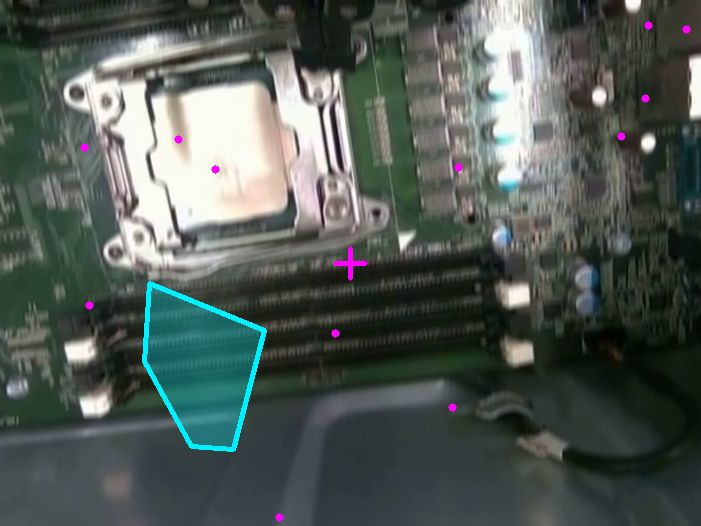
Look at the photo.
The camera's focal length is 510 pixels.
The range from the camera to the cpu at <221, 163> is 6.5 inches.
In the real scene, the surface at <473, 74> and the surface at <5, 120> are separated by 6.4 inches, point to point.
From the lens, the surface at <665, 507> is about 4.7 inches away.
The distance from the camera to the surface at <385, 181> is 6.8 inches.
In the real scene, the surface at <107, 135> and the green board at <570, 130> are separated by 6.1 inches, point to point.
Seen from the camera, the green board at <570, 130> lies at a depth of 6.5 inches.
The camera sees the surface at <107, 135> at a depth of 6.6 inches.
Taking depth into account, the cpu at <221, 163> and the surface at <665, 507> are 6.1 inches apart.
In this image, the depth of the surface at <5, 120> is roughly 6.8 inches.
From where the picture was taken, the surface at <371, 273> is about 7.1 inches away.
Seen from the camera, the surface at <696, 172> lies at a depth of 6.4 inches.
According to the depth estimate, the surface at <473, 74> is 6.4 inches from the camera.
